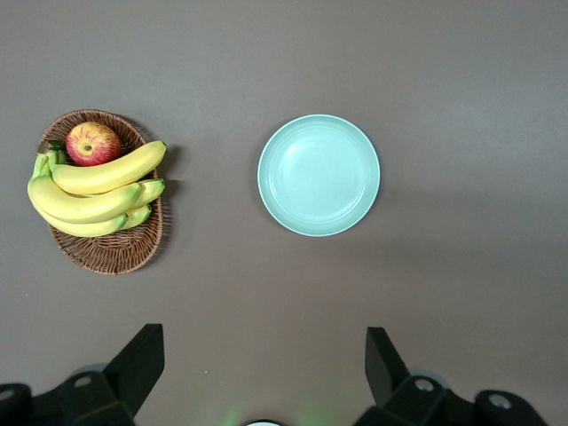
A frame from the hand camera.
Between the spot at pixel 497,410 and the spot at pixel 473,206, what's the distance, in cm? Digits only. 56.1
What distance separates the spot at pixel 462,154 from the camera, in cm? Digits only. 56.7
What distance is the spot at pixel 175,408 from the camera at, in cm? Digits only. 69.4
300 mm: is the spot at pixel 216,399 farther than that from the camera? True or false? True
